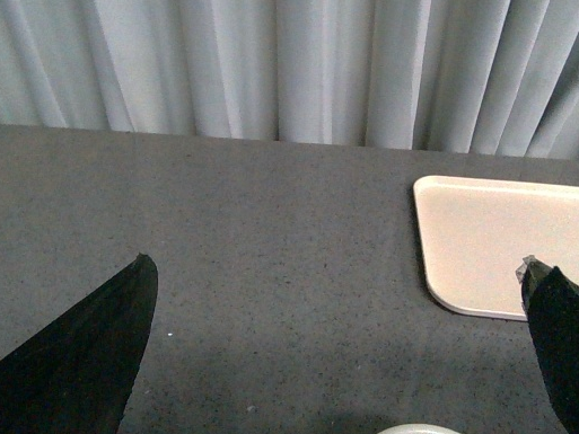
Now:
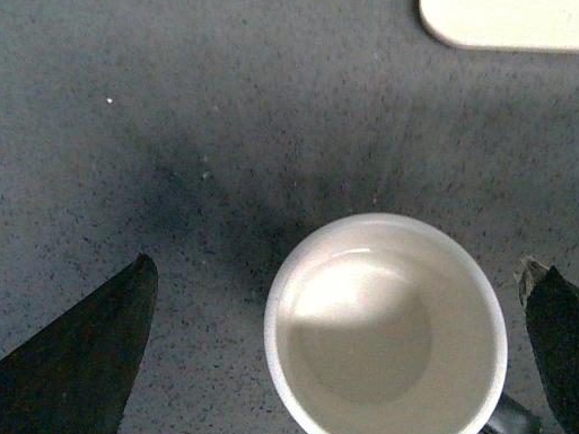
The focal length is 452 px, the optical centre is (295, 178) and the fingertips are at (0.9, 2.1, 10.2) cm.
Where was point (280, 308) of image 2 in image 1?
out of view
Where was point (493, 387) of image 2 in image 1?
out of view
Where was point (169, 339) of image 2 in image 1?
out of view
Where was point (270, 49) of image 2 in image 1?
[309, 304]
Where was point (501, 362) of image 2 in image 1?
out of view
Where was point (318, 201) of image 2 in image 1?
out of view
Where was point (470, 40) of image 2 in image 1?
[470, 308]
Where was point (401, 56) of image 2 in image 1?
[415, 318]
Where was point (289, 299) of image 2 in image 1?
out of view
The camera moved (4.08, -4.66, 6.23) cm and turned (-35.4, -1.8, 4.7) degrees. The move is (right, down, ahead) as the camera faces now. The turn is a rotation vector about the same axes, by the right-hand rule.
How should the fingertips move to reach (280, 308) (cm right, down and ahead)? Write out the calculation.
Match in image 1: out of view, so can't triangulate
Depth by eye: about 18.6 cm
Right of the camera = (x - centre x) * depth / focal length = (280 - 295) * 18.6 / 452 = -0.6 cm
Down from the camera = (y - centre y) * depth / focal length = (308 - 178) * 18.6 / 452 = 5.3 cm
Offset = (right, down, depth) - fingertips = (-0.6, 5.3, 18.6) - (0.9, 2.1, 10.2) = (-1.5, 3.2, 8.4) cm
Between the fingers? no
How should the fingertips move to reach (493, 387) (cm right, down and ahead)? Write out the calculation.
Match in image 1: out of view, so can't triangulate
Depth by eye: about 16.4 cm
Right of the camera: about 7.3 cm
Down from the camera: about 7.7 cm
Offset = (right, down, depth) - fingertips = (7.3, 7.7, 16.4) - (0.9, 2.1, 10.2) = (6.4, 5.6, 6.2) cm
Between the fingers? no
